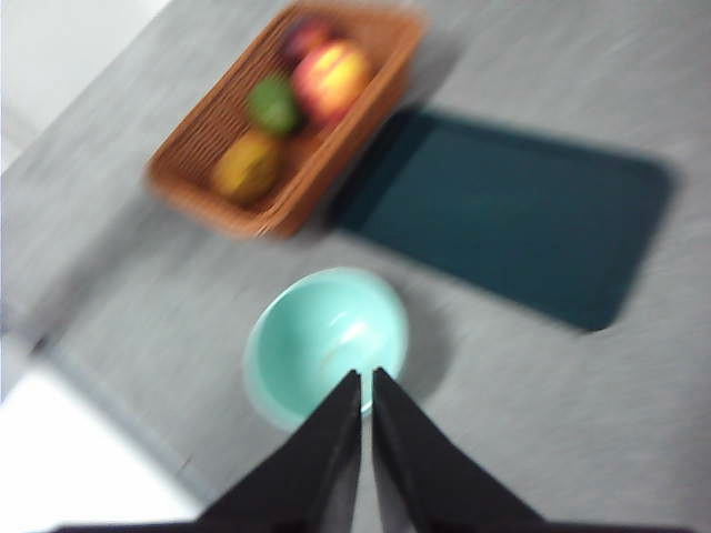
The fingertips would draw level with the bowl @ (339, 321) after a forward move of 27cm.
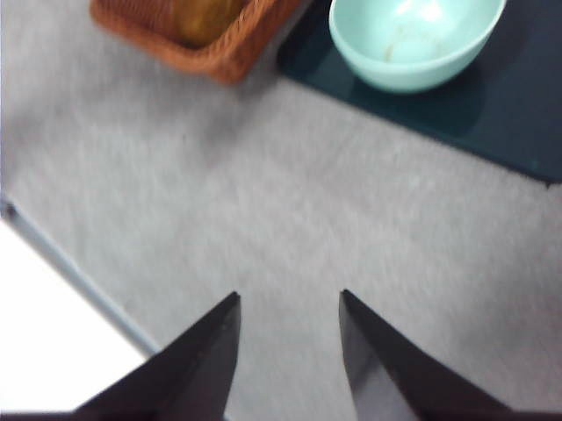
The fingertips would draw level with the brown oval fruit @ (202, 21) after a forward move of 32cm.
